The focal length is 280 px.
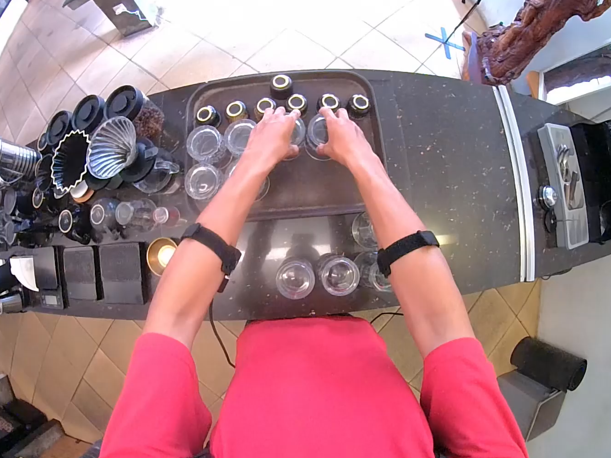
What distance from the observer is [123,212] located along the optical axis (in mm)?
531

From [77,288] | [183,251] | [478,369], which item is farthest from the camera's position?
[77,288]

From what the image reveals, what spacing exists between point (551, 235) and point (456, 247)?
17.94 inches

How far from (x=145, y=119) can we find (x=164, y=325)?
22.41 inches

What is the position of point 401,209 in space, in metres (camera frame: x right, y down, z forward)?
(0.127, -0.027, 0.360)

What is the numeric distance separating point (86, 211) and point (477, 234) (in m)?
1.08

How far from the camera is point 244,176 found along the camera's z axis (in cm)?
37.8

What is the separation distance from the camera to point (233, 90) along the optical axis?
0.63m

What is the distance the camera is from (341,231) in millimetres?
818

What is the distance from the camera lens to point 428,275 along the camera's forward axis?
0.30 metres

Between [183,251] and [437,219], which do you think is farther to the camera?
[437,219]

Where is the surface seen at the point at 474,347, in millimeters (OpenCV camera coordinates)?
(175, 119, 232)

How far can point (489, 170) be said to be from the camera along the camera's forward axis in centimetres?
67.2

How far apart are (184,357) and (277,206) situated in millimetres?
431

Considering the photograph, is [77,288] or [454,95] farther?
[454,95]

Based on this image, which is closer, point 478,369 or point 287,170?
point 478,369

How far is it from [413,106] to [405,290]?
560 mm

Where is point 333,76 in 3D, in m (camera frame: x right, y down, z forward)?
(0.074, -0.394, 0.650)

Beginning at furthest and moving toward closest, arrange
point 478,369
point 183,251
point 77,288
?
point 77,288 → point 183,251 → point 478,369

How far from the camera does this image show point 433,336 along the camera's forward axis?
275 mm

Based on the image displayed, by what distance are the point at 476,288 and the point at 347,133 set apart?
552mm

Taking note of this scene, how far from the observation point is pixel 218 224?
0.34 meters

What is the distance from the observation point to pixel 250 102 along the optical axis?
614 mm
